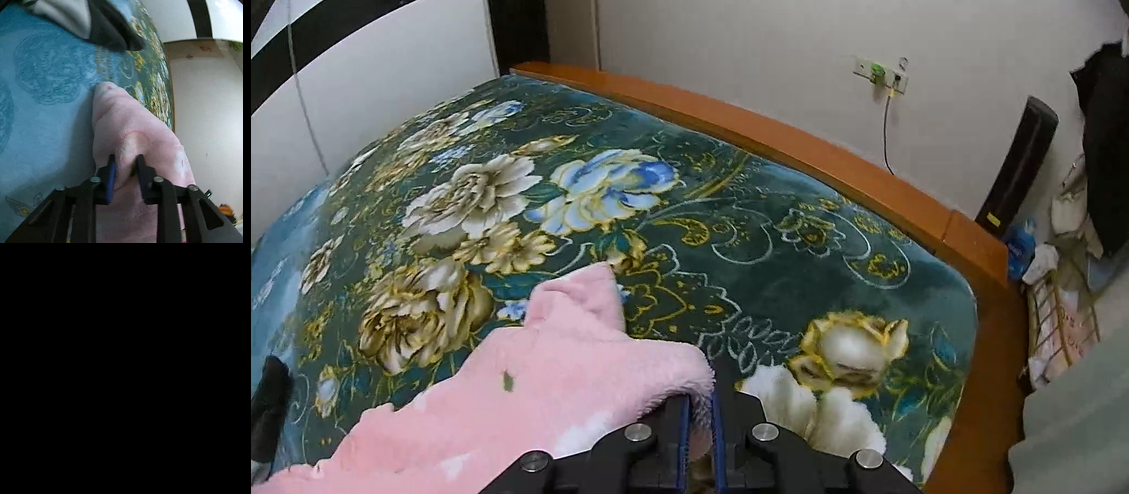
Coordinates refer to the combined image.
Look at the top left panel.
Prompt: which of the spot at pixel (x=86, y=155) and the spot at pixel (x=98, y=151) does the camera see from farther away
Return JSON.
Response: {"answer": "spot at pixel (x=86, y=155)"}

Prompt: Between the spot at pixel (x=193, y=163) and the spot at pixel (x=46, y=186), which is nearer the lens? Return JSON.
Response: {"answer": "spot at pixel (x=46, y=186)"}

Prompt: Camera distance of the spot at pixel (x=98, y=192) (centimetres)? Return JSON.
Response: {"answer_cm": 6.4}

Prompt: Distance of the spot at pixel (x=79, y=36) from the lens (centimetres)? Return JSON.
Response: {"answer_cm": 14.0}

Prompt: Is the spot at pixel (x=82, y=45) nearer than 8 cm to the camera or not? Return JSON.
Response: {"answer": false}

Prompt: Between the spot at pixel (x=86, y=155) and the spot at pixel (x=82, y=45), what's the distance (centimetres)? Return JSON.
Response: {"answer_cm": 17.0}

